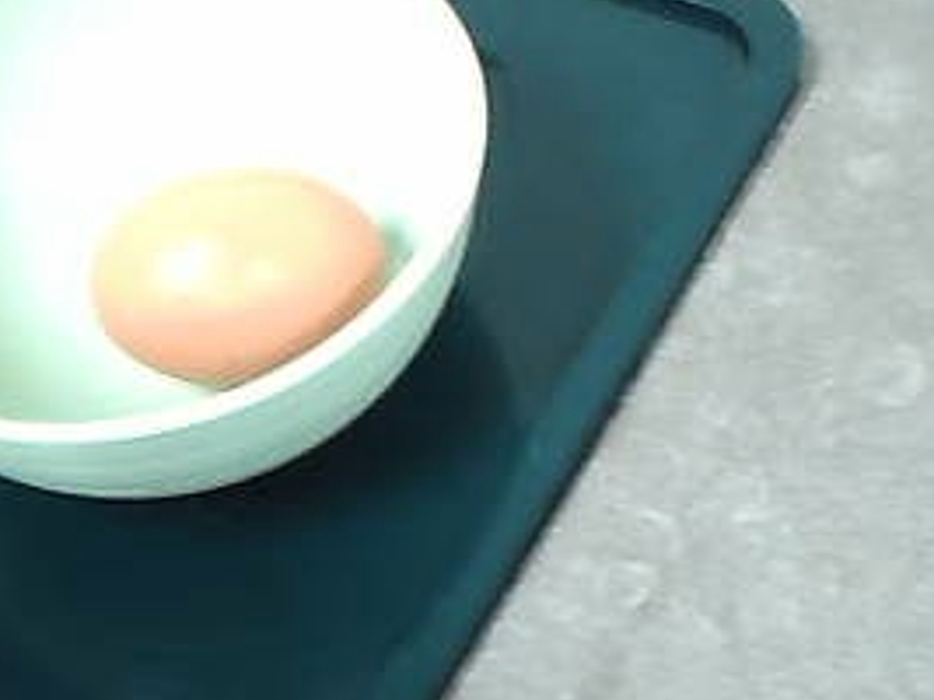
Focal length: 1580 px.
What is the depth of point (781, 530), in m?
0.309
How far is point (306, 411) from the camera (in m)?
0.277
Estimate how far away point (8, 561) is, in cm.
32.0
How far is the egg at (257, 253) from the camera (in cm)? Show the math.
Physical span ≈ 5.4 cm
Opposite edges: (114, 340), (351, 198)
Apparent span = √((351 − 114)² + (340 − 198)²) = 276 px
Depth = focal length × physical span / apparent span = 1580 × 5.4 / 276 = 30.9 cm
